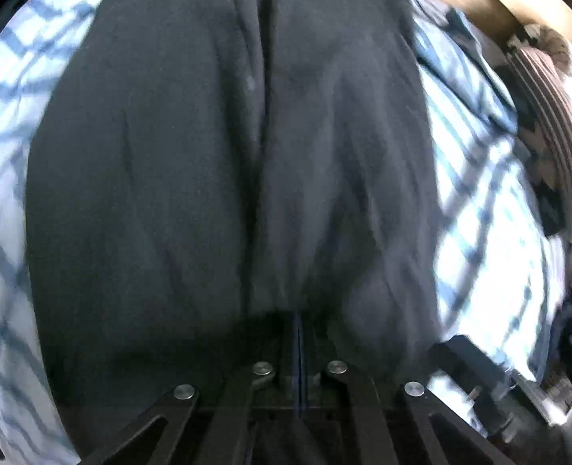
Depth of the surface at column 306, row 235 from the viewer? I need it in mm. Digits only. 142
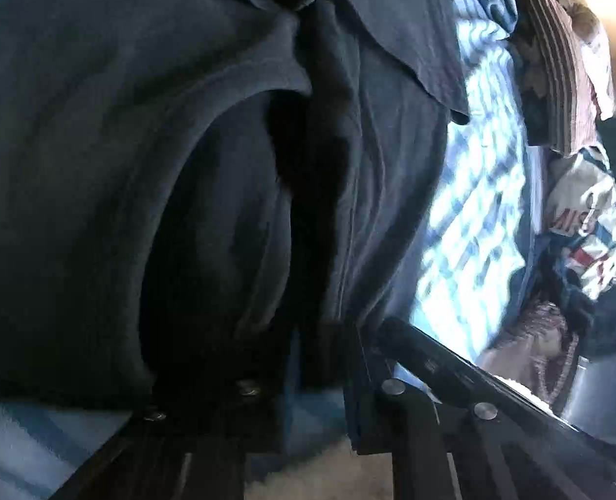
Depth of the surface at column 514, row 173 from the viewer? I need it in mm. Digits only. 298
